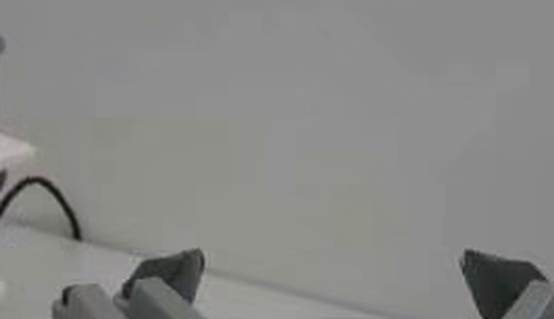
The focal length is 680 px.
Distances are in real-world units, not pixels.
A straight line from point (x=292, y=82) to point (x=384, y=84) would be 7.6 centimetres long.
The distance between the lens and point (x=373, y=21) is 51.9 centimetres.
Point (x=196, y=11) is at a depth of 57.6 centimetres.
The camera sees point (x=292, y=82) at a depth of 55.5 centimetres.
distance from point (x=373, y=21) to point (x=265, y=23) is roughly 9.1 centimetres
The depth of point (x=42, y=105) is 65.0 centimetres.
